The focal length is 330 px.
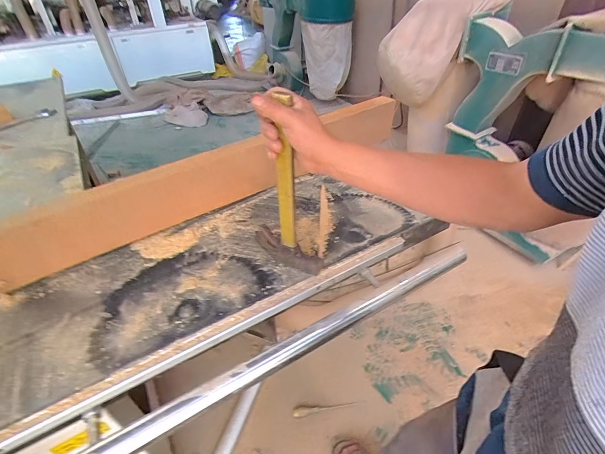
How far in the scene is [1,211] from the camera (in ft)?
2.639

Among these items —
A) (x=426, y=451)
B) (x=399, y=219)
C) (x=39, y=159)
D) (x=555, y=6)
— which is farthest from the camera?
(x=555, y=6)

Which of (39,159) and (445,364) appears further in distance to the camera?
(445,364)

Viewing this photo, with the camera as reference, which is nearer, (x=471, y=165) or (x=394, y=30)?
(x=471, y=165)

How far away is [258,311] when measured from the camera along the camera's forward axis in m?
0.563

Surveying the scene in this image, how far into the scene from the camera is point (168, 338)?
52.8 cm

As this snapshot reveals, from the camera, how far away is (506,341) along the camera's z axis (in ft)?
4.590

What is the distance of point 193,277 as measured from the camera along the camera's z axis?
623 mm

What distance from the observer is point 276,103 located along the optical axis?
0.434m

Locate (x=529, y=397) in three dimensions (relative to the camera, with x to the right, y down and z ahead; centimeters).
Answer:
(19.0, 14.3, 27.5)

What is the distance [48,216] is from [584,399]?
745 millimetres

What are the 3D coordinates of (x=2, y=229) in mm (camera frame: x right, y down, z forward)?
(-503, 4, 550)

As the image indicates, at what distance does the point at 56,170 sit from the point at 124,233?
1.621 feet

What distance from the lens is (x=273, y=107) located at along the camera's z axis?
432 mm

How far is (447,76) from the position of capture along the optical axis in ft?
5.610

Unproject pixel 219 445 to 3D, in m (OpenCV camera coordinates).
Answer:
(-0.280, 0.742, 1.115)

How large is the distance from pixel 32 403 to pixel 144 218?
356 millimetres

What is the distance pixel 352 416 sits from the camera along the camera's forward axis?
1.208 m

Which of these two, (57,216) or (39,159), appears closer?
(57,216)

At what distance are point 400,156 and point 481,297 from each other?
4.664 ft

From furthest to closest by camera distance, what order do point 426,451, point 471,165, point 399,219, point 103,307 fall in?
point 399,219 > point 103,307 > point 426,451 > point 471,165

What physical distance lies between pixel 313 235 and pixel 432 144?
1649 mm

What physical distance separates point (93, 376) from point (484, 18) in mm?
1895
